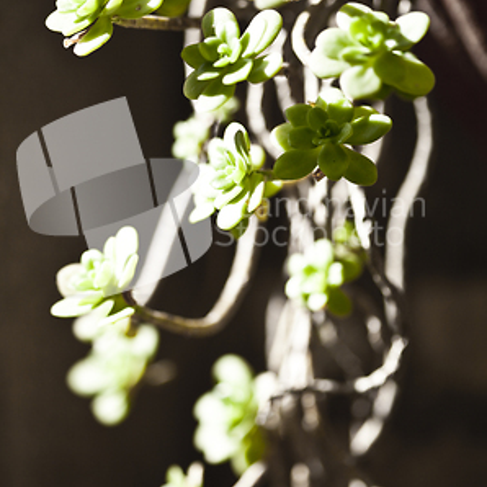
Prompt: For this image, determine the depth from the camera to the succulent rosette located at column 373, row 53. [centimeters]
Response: 19.2 cm

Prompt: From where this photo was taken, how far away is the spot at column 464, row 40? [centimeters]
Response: 27.3 cm

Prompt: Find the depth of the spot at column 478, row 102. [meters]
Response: 0.279 m

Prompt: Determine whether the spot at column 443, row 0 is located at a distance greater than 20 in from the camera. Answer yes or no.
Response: no

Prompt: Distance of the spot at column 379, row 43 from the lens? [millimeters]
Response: 192 mm

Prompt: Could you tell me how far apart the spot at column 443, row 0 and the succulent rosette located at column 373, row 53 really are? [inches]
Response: 4.0 in

